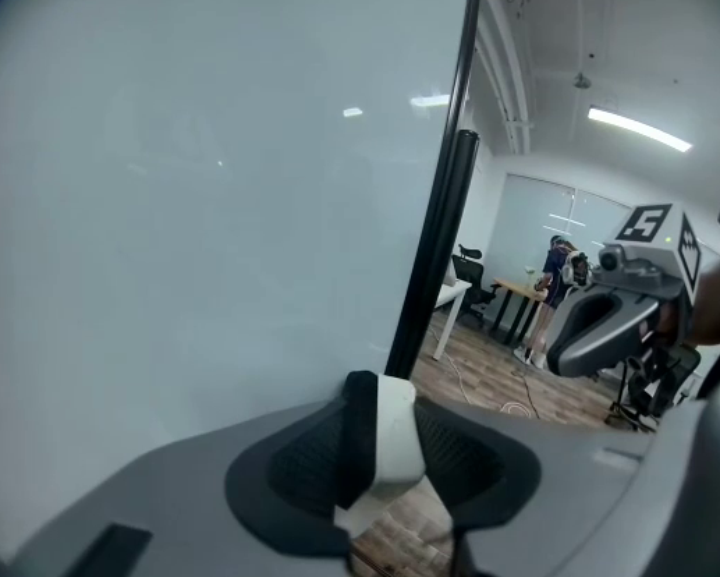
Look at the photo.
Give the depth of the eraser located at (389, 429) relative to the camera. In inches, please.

3.4 inches

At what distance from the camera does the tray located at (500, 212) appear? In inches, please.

not in frame

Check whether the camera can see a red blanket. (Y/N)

N

